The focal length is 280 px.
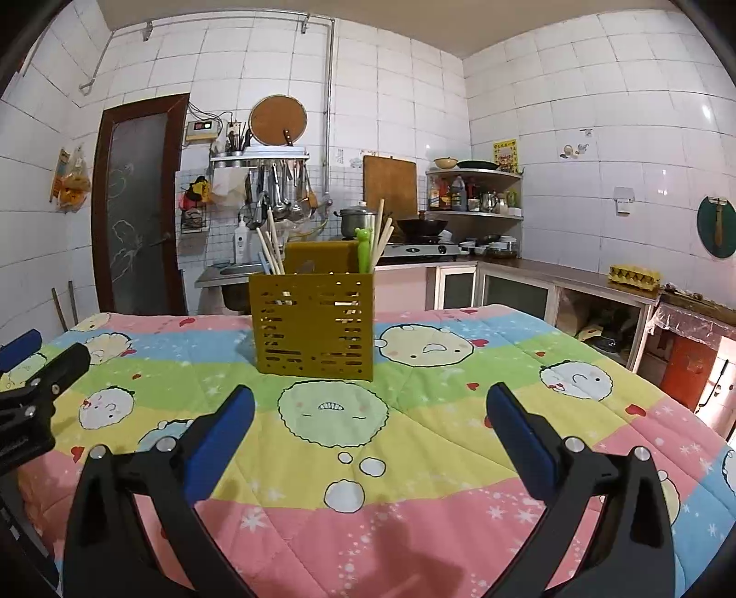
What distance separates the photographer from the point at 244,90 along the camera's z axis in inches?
50.87

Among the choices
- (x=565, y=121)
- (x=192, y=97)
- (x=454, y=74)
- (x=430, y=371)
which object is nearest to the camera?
(x=430, y=371)

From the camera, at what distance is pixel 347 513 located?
15.2cm

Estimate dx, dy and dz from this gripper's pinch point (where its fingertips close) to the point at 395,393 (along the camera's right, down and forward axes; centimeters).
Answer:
(2.9, 6.5, 17.6)

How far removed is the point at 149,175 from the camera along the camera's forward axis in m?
1.196

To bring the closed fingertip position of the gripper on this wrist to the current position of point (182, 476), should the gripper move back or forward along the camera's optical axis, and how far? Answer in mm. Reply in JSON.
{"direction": "back", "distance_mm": 75}

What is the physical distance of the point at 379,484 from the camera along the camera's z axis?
17.9 centimetres

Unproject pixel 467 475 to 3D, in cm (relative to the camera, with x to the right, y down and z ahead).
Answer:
(7.6, 13.4, 17.9)

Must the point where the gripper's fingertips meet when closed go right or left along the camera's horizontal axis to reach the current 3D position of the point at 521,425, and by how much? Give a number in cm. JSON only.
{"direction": "right", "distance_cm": 4.9}

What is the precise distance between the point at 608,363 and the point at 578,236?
5.532 ft

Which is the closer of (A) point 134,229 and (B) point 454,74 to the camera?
(A) point 134,229

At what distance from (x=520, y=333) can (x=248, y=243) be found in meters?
1.518

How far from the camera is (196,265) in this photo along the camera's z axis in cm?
145.9

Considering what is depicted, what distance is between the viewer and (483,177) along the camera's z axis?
73.92 inches

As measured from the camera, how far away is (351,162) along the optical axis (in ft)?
5.709

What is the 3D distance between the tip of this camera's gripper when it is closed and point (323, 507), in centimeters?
11.4

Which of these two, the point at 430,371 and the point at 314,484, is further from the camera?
the point at 430,371

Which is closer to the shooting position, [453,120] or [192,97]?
[192,97]

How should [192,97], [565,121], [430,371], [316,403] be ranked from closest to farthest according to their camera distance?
[316,403]
[430,371]
[192,97]
[565,121]

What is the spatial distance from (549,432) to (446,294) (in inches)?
62.23

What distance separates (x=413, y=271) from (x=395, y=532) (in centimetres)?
142.8

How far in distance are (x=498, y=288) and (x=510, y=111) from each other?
1.520 metres

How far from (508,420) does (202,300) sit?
5.875 feet

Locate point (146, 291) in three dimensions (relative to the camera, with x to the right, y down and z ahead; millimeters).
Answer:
(-1378, -66, 1357)

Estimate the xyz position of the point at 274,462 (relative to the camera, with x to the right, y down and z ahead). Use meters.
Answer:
(-0.077, 0.132, 0.197)

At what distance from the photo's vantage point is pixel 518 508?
137 millimetres

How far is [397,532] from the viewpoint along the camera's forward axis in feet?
0.446
